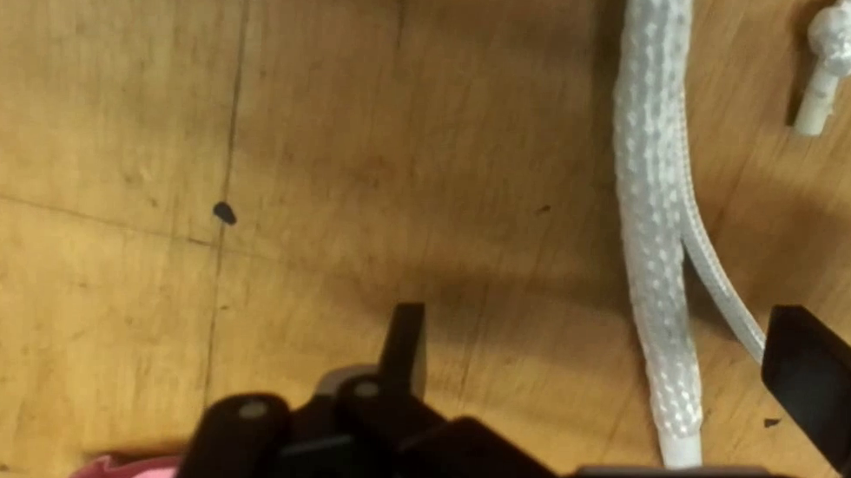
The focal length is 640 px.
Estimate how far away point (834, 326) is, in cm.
17.4
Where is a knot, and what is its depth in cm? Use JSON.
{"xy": [835, 37], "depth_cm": 13.6}
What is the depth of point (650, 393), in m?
0.183
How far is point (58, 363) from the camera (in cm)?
18.6
